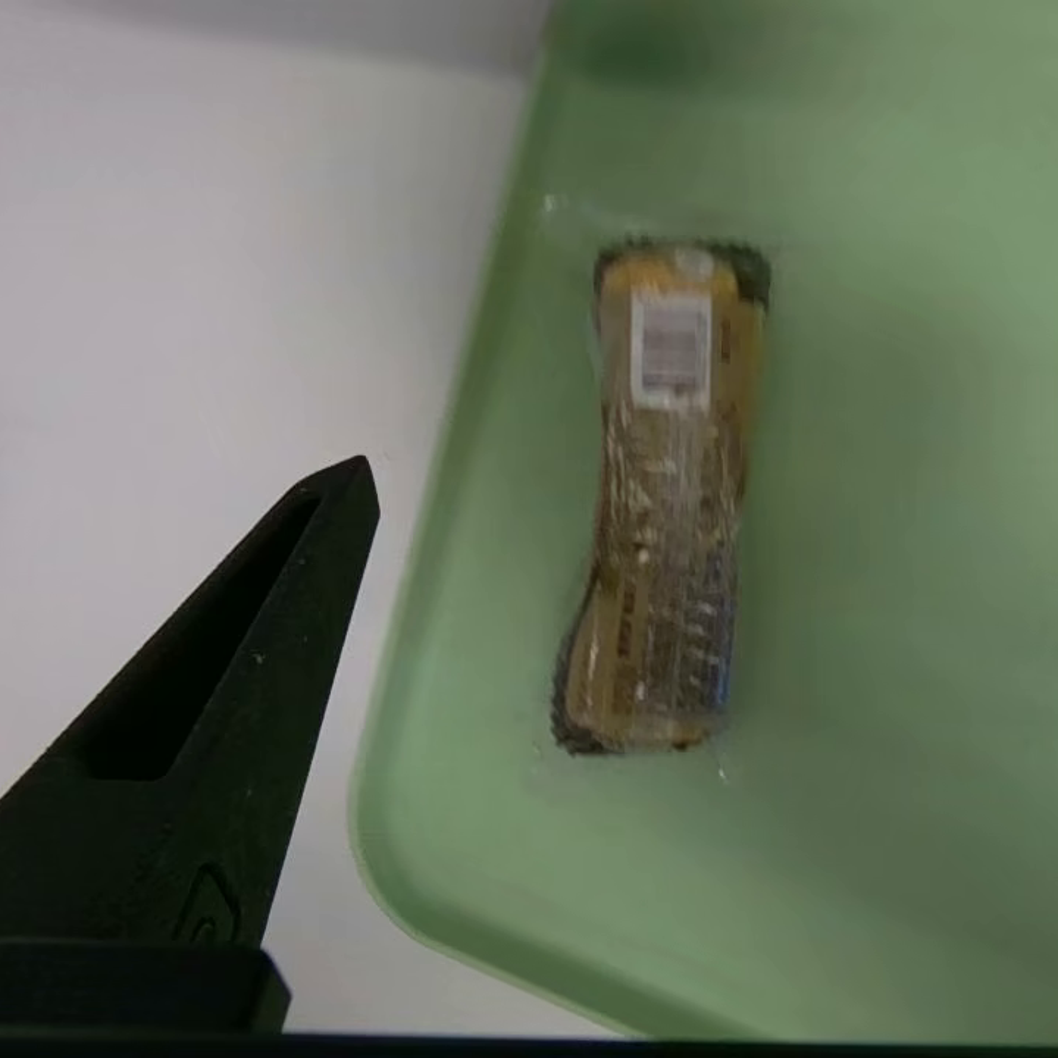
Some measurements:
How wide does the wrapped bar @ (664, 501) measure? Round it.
Approximately 3 centimetres.

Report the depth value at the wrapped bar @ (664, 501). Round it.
Estimated at 20 centimetres.

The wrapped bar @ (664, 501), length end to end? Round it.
Maybe 11 centimetres.

